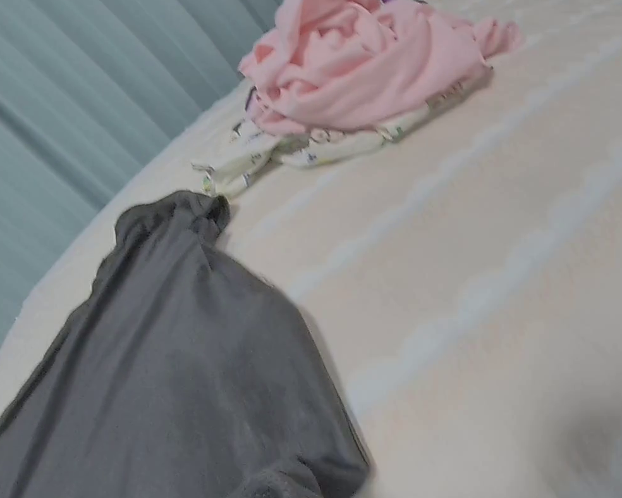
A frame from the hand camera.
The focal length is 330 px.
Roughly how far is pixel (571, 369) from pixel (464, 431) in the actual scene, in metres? 0.040 metres.
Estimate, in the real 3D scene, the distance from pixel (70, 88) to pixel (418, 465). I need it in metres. 1.723 metres.
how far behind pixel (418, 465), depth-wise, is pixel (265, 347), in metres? 0.060 metres.
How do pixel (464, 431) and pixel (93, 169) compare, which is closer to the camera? Pixel (464, 431).
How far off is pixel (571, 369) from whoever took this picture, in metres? 0.086 metres.
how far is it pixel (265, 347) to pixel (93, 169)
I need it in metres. 1.627 metres.
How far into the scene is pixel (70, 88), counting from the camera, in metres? 1.191 metres.
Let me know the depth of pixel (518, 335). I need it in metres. 0.104 metres.
